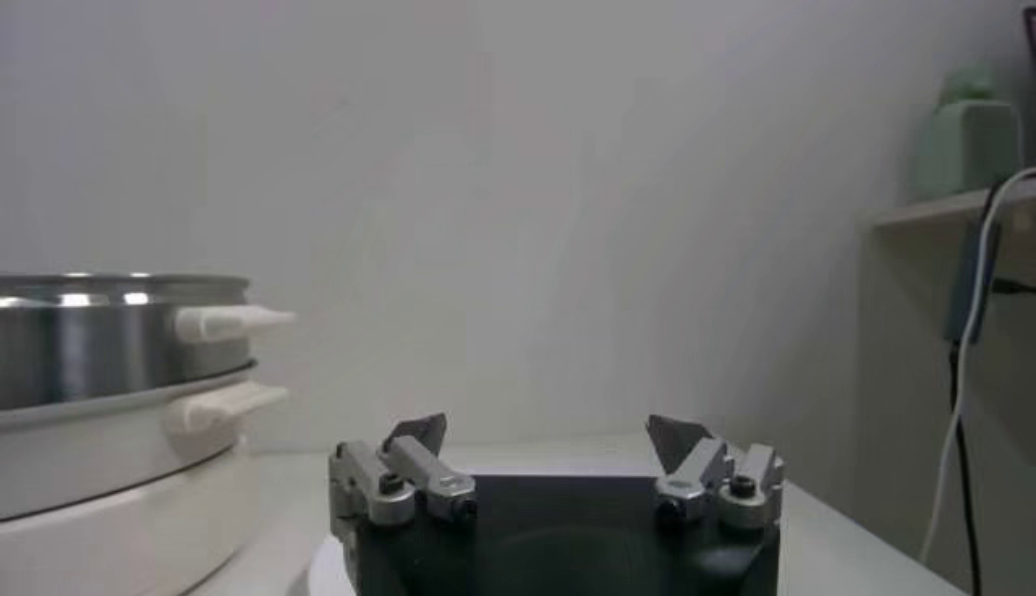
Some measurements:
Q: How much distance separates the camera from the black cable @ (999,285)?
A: ~573 millimetres
